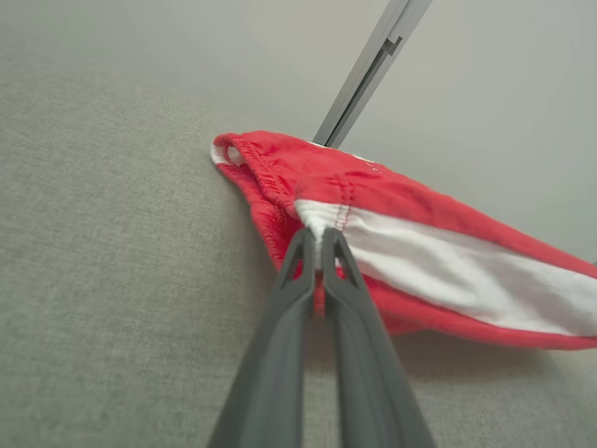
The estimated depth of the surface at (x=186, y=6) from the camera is 21.4 in.
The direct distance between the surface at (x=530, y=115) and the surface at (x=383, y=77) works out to 14.3 in.
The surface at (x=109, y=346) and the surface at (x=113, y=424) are 1.2 in apart.
